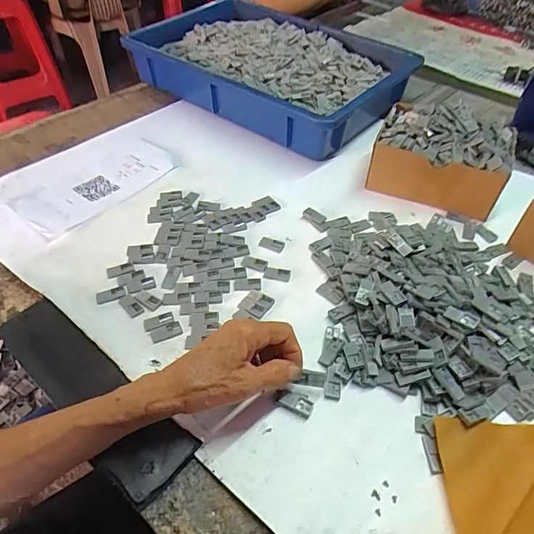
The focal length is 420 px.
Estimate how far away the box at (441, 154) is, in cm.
53.1
